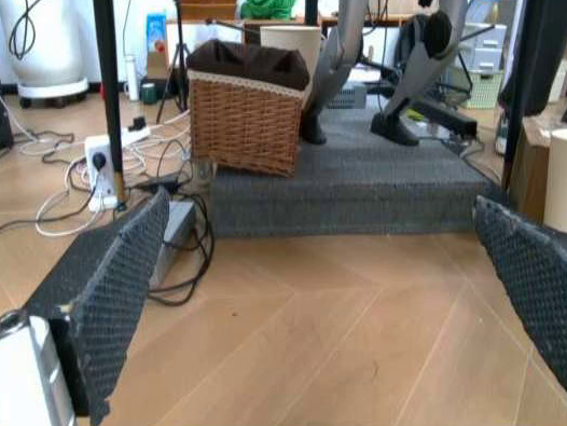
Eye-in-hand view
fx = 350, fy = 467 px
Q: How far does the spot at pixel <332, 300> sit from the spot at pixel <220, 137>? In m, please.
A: 0.434 metres
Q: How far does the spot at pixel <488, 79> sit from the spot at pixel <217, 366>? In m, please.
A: 2.108 metres
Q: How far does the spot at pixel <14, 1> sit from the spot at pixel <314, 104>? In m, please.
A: 1.816 metres
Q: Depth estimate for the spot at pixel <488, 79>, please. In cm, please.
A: 204.1 centimetres
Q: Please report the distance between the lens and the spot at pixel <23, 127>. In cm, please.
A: 175.7 centimetres
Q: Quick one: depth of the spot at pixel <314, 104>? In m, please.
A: 1.151 metres
